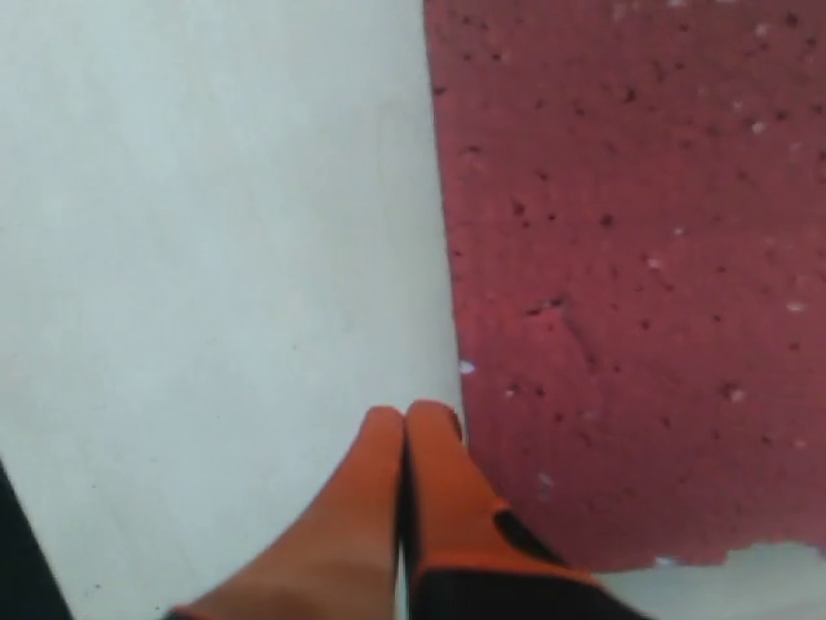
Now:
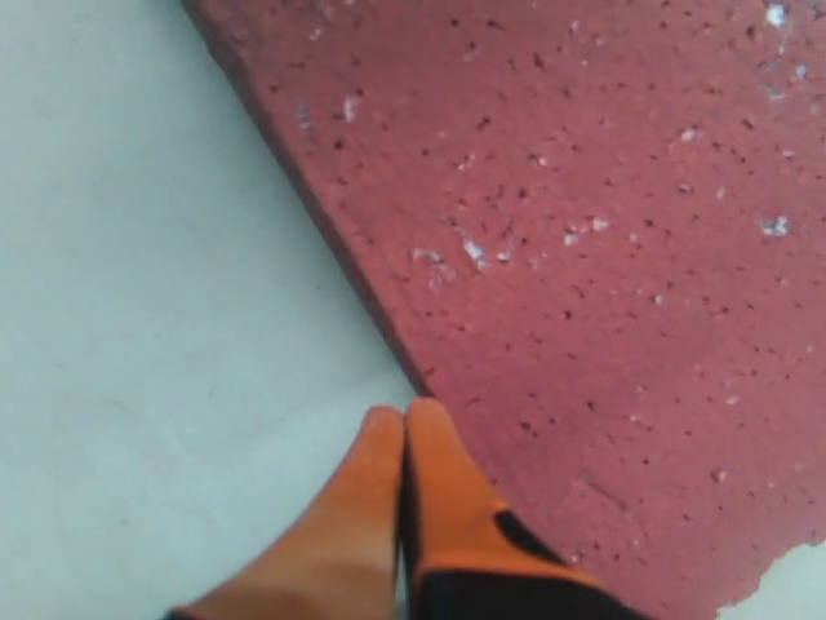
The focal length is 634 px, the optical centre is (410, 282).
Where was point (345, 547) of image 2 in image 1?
on the gripper
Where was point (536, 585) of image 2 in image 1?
on the gripper
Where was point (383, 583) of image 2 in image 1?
on the gripper
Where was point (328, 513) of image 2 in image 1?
on the gripper
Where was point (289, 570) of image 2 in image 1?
on the gripper
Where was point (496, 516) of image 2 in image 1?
on the gripper
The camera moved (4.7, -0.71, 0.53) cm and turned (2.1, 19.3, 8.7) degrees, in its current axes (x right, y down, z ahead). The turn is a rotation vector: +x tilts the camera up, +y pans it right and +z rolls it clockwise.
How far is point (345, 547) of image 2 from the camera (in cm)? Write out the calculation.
In image 1: it moves with the camera, so can't triangulate
Depth by eye ≈ 7.2 cm
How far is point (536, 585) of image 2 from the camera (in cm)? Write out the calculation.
In image 1: it moves with the camera, so can't triangulate
Depth by eye ≈ 6.5 cm
